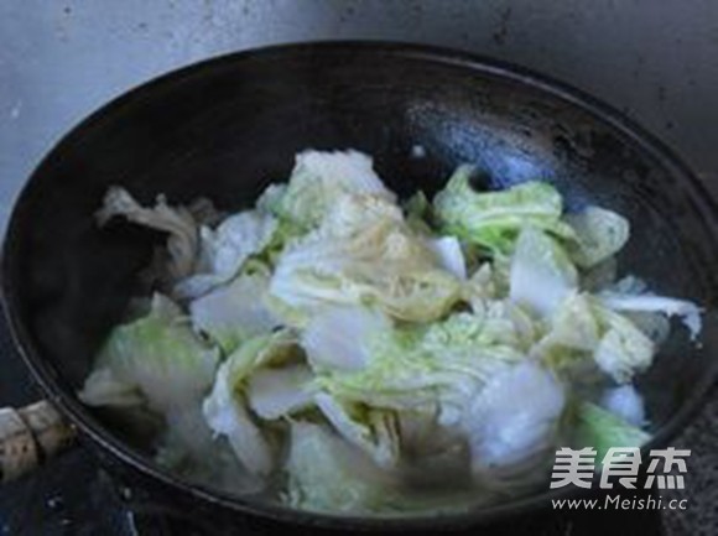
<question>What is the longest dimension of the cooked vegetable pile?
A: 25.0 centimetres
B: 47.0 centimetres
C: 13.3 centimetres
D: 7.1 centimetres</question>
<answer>A: 25.0 centimetres</answer>
